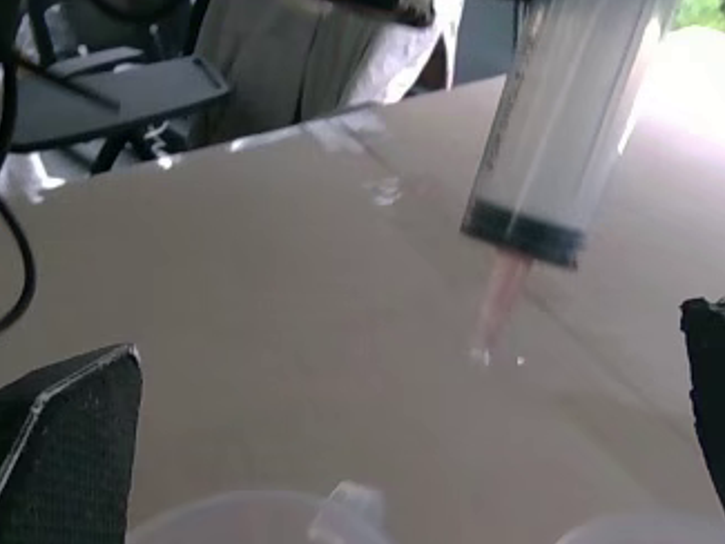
The camera sees the surface at [10, 533] at a depth of 0.065 m.
In camera coordinates, the surface at [315, 154] has a depth of 0.739 m.
Of the surface at [630, 68] and the surface at [215, 56], the one farther from the camera is the surface at [215, 56].
From the lens, the surface at [5, 125] is about 0.294 m away.
The surface at [5, 125] and the surface at [10, 533] sit about 0.257 m from each other.
The distance from the camera to the surface at [607, 143] is 0.234 m.
From the surface at [215, 56] to the surface at [607, 143] it is 0.871 m.
